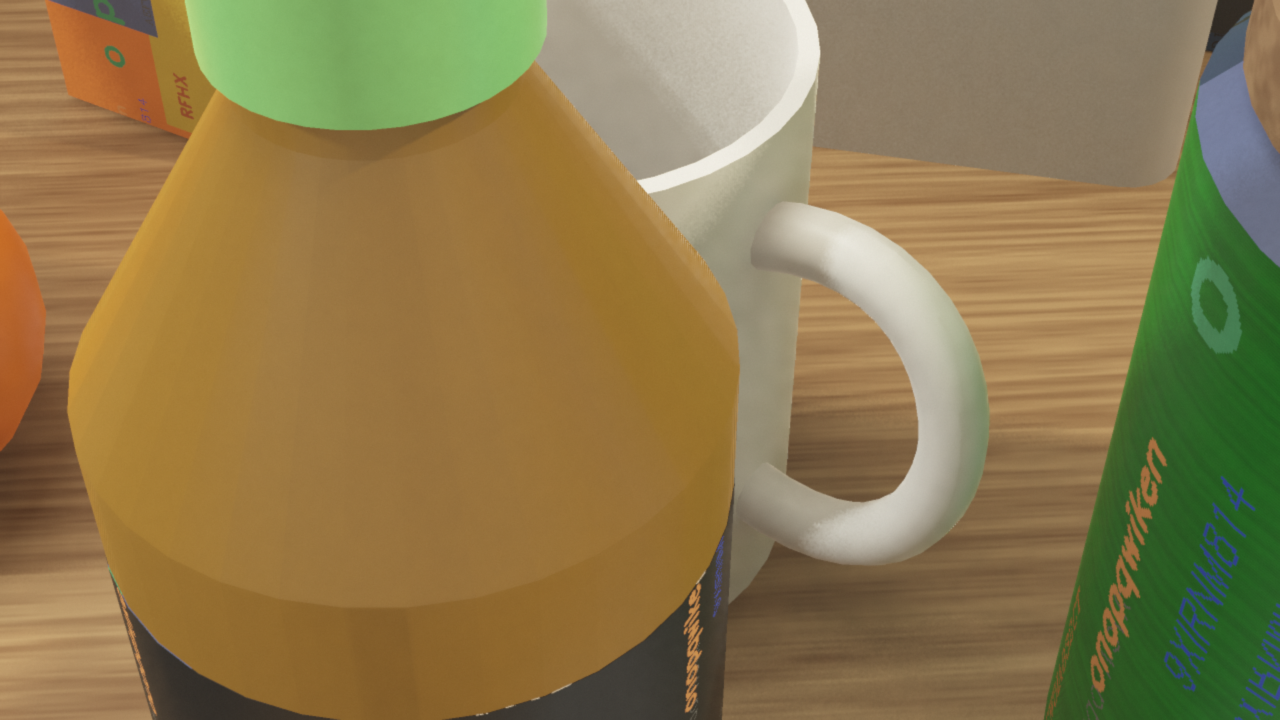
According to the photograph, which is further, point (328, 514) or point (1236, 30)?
point (1236, 30)

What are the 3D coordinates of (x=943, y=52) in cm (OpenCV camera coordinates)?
(6.2, -6.3, 38.1)

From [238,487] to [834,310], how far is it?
0.714 ft

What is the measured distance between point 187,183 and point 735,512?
5.83 inches

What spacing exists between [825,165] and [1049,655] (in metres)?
0.135

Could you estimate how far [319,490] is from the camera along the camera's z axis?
0.520 ft

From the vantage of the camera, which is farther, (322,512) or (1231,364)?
(1231,364)

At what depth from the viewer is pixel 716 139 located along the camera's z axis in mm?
308

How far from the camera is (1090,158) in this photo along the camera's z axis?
1.281ft

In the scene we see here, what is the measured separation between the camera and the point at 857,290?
0.822ft

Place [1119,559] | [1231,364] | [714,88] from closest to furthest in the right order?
[1231,364]
[1119,559]
[714,88]

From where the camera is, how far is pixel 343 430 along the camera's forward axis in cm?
15.7

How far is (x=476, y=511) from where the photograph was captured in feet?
0.524

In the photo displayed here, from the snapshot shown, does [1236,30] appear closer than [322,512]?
No

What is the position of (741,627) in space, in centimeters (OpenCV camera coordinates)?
(1.7, 4.4, 30.6)

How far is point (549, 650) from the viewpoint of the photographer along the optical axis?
170 mm

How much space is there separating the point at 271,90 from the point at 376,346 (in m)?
0.023

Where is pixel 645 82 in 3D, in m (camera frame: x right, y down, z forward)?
(0.001, -0.046, 0.310)

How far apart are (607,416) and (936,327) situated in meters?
0.095

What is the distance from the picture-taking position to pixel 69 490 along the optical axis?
0.328m

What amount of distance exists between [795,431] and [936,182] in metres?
0.083

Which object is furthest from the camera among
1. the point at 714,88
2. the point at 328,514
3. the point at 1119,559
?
the point at 714,88

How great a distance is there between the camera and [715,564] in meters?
0.188
